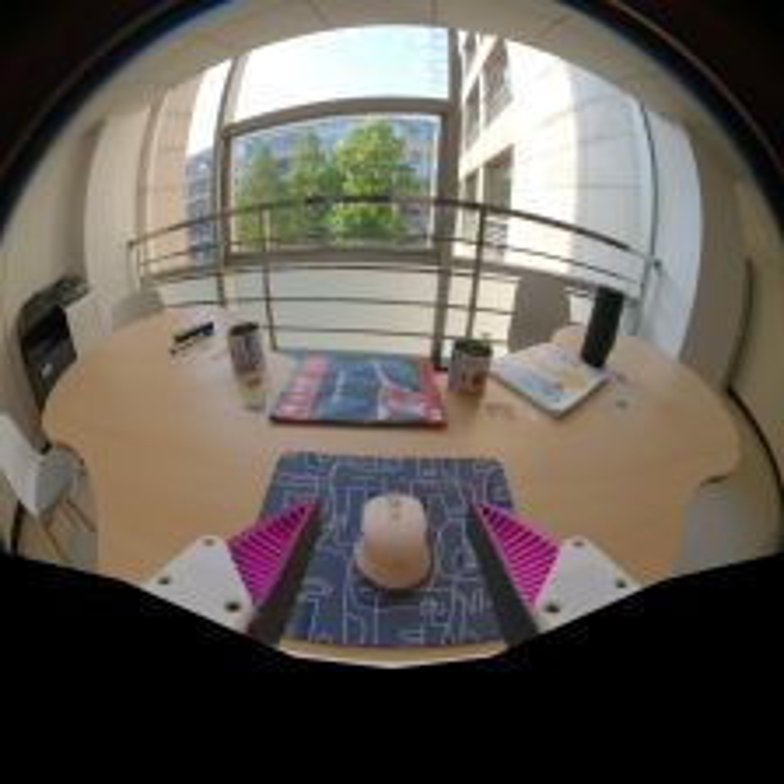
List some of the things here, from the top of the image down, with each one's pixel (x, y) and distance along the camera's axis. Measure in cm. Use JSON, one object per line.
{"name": "white chair", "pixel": [540, 302], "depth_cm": 132.3}
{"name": "black cylindrical speaker", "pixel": [603, 327], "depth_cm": 63.0}
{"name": "printed mug", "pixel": [243, 341], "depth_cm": 55.0}
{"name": "printed mug", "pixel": [470, 372], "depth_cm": 50.9}
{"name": "white illustrated booklet", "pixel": [551, 376], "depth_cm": 60.2}
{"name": "red and blue magazine", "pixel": [369, 390], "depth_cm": 53.8}
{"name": "beige computer mouse", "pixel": [390, 551], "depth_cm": 25.4}
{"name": "dark blue mouse pad", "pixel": [334, 603], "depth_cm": 23.5}

